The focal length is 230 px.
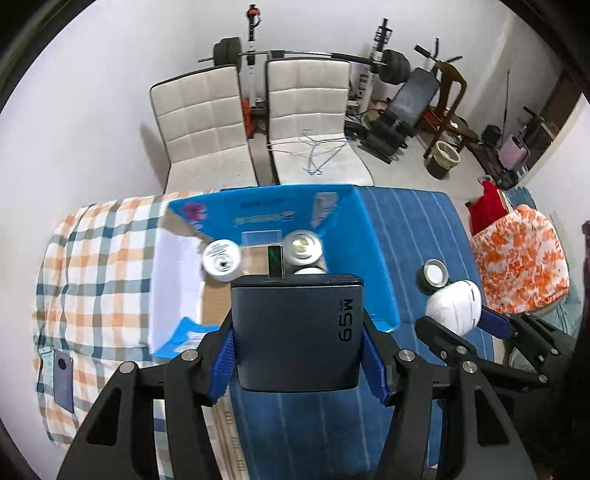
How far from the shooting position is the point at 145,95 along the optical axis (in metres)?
0.719

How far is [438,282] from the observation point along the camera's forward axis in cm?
38.8

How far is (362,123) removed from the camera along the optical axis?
5.511ft

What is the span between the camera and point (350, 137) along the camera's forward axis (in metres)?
1.666

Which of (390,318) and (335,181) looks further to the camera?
(335,181)

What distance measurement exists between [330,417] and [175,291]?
1.072 ft

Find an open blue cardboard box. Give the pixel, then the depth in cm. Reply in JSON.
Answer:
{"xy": [372, 259], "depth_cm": 31.5}

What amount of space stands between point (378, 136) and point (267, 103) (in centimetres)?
100.5

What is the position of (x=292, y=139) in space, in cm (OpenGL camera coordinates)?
(-2.2, 53.3, -98.8)

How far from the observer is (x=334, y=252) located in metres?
0.390

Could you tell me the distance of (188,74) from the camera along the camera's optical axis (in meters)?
0.616

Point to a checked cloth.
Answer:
(92,266)

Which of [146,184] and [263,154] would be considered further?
[263,154]

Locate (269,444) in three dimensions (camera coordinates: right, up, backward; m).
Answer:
(-0.044, -0.315, -0.268)

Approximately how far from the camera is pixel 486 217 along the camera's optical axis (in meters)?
1.197

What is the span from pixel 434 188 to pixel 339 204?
1588mm

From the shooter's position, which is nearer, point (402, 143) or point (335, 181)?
point (335, 181)

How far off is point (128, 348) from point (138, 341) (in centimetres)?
2.9

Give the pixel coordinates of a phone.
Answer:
(63, 374)

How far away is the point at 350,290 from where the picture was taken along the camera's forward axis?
3.55 inches
